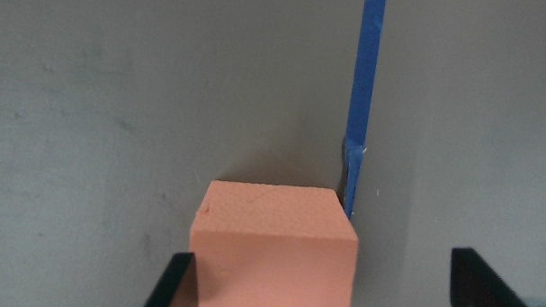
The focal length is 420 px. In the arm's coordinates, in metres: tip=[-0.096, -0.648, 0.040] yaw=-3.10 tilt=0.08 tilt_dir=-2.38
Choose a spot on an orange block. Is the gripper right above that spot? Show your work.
Orange block: pixel (275, 251)
Going straight down, the gripper lands at: (320, 260)
Gap right in the image ~ -0.018 m
Gap up in the image ~ 0.011 m
Image right, in the arm's axes = (cos(yaw), sin(yaw)) = (cos(-3.10), sin(-3.10)) = (-0.999, -0.042)
Image up, in the arm's axes = (-sin(yaw), cos(yaw)) = (0.042, -0.999)
Move = gap right * image right + gap up * image up = -0.018 * (-0.999, -0.042) + 0.011 * (0.042, -0.999) = (0.018, -0.010) m
Goal = tip + move = (-0.096, -0.648) + (0.018, -0.010) = (-0.078, -0.658) m
Distance to move = sqrt(0.018**2 + (-0.010)**2) = 0.021 m
Lined up (within 0.02 m)? 0.021 >= 0.02, so no
